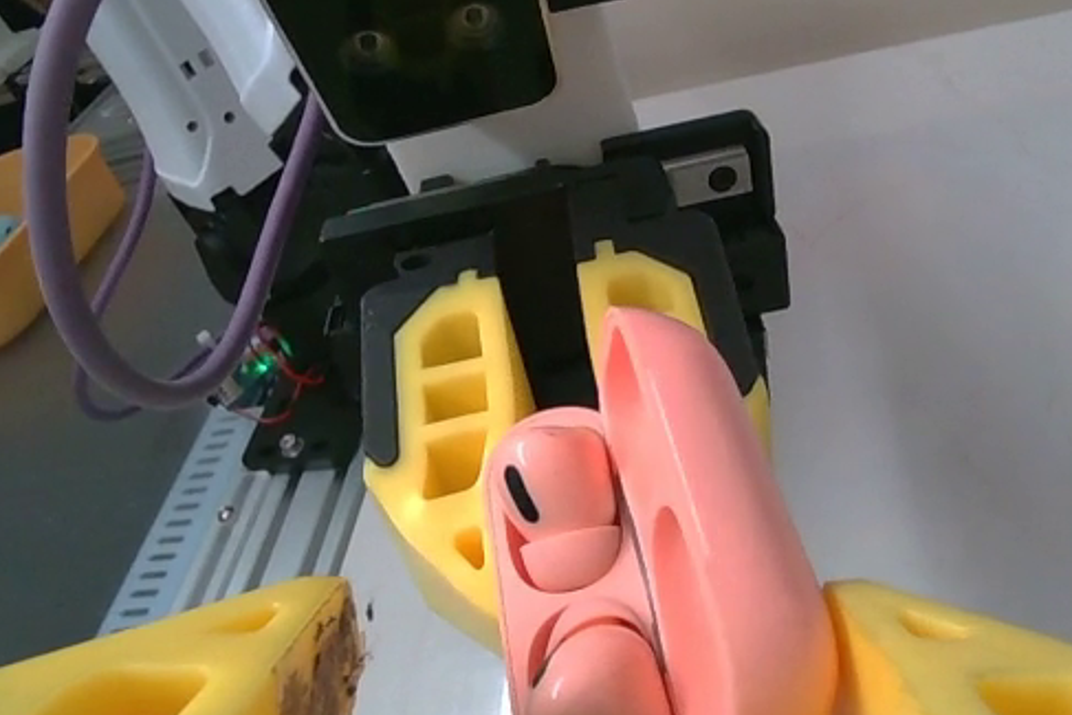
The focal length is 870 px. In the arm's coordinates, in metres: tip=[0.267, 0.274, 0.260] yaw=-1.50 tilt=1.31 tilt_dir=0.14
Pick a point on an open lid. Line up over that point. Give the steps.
Open lid: at (720, 489)
Spot straight below the gripper: (589, 630)
Gap right in the picture ≈ 0.017 m
Gap up in the picture ≈ 0.006 m
Picture right, in the arm's axes = (cos(yaw), sin(yaw)) = (cos(-1.50), sin(-1.50)) = (0.071, -0.997)
Picture up, in the arm's axes = (-sin(yaw), cos(yaw)) = (0.997, 0.071)
Move = gap right × picture right + gap up × picture up = 0.017 × (0.071, -0.997) + 0.006 × (0.997, 0.071) = (0.007, -0.017) m
Goal = tip + move = (0.267, 0.274) + (0.007, -0.017) = (0.274, 0.257) m
Distance to move = √(0.007² + (-0.017)²) = 0.018 m
Lined up before moving (within 0.02 m)? 0.018 < 0.02, so yes
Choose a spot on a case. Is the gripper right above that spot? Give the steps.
Case: at (734, 709)
Spot straight below the gripper: (589, 630)
Gap right in the picture ≈ 0.015 m
Gap up in the picture ≈ -0.014 m
Picture right, in the arm's axes = (cos(yaw), sin(yaw)) = (cos(-1.50), sin(-1.50)) = (0.071, -0.997)
Picture up, in the arm's axes = (-sin(yaw), cos(yaw)) = (0.997, 0.071)
Move = gap right × picture right + gap up × picture up = 0.015 × (0.071, -0.997) + (-0.014) × (0.997, 0.071) = (-0.013, -0.016) m
Goal = tip + move = (0.267, 0.274) + (-0.013, -0.016) = (0.254, 0.258) m
Distance to move = √((-0.013)² + (-0.016)²) = 0.021 m
Lined up (within 0.02 m)? 0.021 ≥ 0.02, so no
